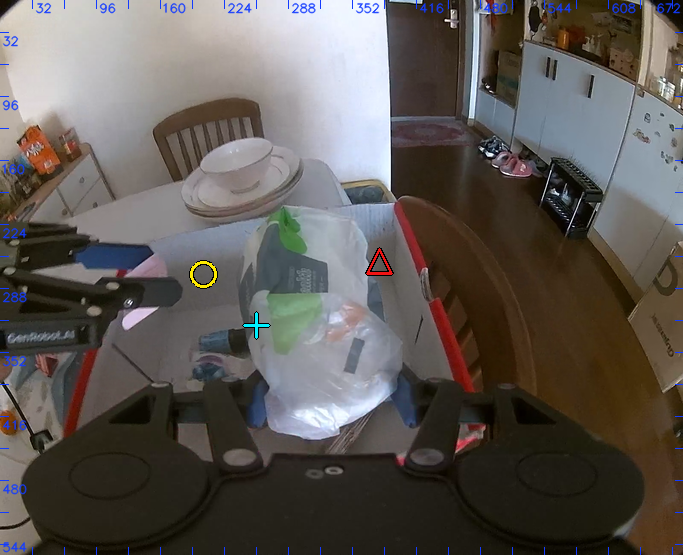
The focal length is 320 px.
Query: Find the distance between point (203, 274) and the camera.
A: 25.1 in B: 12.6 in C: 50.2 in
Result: B: 12.6 in
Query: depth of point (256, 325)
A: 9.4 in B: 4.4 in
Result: B: 4.4 in
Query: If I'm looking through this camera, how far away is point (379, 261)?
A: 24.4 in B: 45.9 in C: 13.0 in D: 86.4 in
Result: C: 13.0 in
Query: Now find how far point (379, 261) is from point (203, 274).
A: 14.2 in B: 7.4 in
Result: B: 7.4 in
